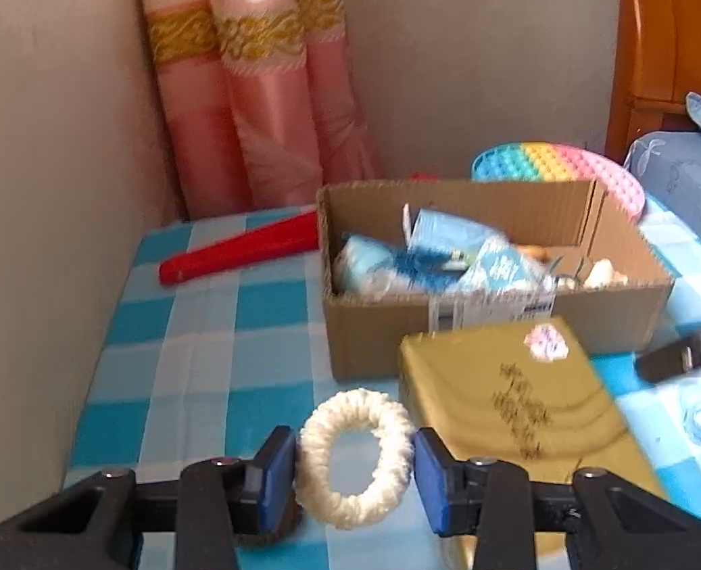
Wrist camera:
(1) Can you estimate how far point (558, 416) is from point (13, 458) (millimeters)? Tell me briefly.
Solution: Point (558, 416) lies at a distance from point (13, 458) of about 278 millimeters.
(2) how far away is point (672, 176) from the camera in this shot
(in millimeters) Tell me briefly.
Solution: Measured from the camera, point (672, 176) is 871 millimeters away.
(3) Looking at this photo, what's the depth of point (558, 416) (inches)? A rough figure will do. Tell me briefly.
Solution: The depth of point (558, 416) is 8 inches.
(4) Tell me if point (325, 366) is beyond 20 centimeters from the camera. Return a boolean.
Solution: True
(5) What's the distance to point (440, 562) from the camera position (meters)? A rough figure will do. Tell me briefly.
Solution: Relative to the camera, point (440, 562) sits at a depth of 0.21 meters.
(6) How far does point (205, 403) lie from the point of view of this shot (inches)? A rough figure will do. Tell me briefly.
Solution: The range from the camera to point (205, 403) is 12 inches.
